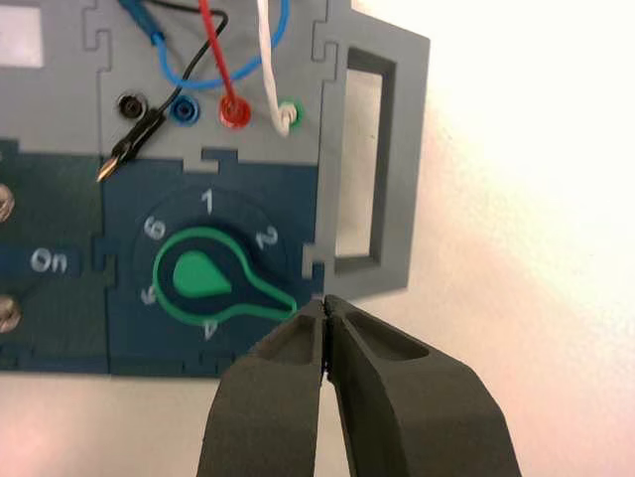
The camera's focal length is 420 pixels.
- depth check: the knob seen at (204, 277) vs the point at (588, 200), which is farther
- The point at (588, 200) is the more distant one.
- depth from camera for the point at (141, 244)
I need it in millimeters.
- 196 millimeters from the camera.
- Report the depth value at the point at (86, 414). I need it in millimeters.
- I'd estimate 303 millimeters.
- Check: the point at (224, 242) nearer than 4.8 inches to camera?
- No.
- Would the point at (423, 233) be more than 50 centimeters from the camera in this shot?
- No.
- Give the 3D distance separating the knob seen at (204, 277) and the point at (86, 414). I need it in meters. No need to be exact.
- Roughly 0.21 meters in a straight line.
